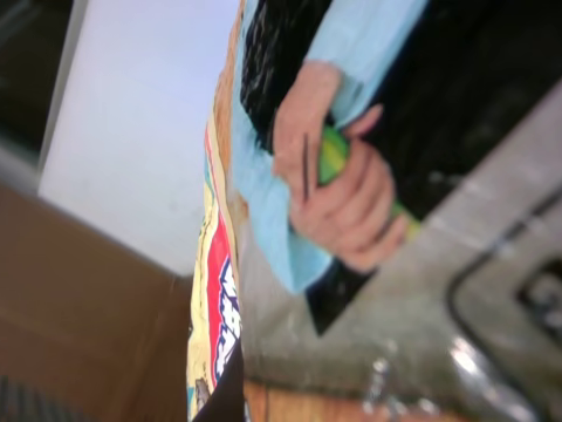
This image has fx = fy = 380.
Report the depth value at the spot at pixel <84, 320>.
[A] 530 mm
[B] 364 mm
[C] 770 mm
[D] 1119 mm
C

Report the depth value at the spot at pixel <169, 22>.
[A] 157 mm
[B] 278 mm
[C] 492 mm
B

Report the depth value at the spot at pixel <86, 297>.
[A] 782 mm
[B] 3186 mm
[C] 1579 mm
A

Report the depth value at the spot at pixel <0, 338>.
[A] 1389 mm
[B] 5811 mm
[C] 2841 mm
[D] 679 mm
D

